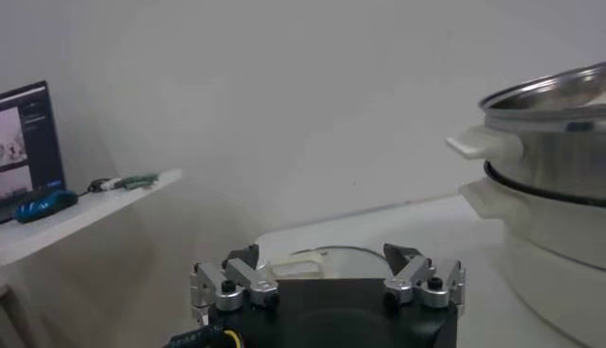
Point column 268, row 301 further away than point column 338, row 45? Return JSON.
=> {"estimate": false}
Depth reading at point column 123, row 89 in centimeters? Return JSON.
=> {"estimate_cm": 70.2}
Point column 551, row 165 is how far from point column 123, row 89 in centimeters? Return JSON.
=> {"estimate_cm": 78.6}
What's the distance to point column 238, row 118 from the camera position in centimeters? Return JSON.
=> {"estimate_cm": 68.3}
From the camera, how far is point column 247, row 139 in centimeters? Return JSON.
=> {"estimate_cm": 69.1}
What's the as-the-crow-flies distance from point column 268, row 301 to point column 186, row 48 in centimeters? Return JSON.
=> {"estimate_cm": 64.4}
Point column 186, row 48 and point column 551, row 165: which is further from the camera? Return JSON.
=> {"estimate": "point column 186, row 48"}
